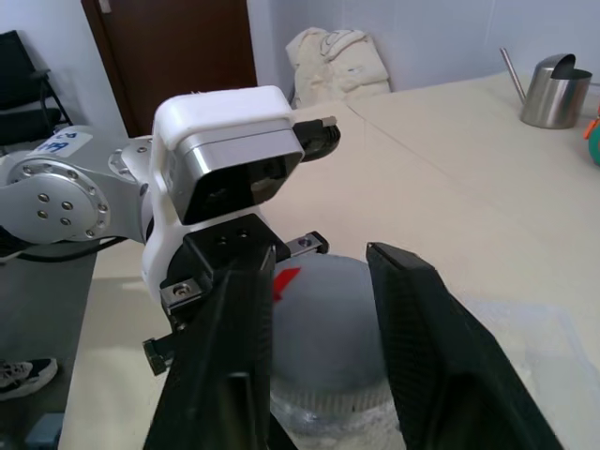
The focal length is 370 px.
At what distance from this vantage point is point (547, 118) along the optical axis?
0.558m

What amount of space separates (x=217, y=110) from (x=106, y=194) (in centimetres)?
12.1

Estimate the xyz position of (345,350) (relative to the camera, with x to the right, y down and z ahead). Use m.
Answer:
(0.014, 0.032, 0.091)

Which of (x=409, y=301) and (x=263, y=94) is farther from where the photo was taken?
(x=263, y=94)

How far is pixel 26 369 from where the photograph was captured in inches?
41.68

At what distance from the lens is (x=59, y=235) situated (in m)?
0.215

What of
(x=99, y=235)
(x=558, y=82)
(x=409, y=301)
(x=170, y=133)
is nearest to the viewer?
(x=409, y=301)

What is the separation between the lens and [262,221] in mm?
164

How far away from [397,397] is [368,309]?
0.024 meters

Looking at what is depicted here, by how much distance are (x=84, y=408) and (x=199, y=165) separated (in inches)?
9.28

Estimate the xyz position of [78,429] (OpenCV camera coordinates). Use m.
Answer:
(-0.137, 0.137, 0.242)

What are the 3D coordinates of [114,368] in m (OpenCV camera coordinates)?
(-0.129, 0.111, 0.277)

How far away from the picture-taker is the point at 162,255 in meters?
0.162

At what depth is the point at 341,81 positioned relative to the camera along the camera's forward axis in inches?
41.40

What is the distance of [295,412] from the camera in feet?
0.299

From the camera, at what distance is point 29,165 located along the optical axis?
196mm

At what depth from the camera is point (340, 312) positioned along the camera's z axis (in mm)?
98

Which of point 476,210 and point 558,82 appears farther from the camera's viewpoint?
point 558,82

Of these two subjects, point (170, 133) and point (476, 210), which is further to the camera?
point (476, 210)

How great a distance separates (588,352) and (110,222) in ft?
1.075

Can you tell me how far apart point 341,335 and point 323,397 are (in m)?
0.015

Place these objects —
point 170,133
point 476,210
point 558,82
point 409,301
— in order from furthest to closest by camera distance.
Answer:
point 558,82 → point 476,210 → point 170,133 → point 409,301

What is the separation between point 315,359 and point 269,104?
0.079m
